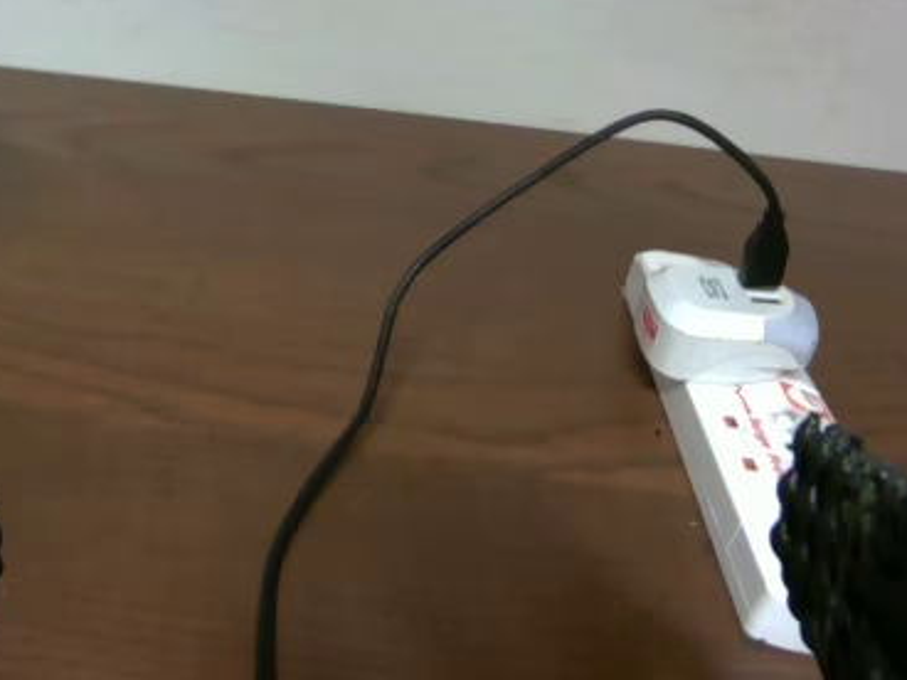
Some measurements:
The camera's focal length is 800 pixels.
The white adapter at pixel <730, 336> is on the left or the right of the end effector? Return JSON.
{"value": "right"}

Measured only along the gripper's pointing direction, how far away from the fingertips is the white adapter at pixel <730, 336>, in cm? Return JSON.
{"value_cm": 20.9}

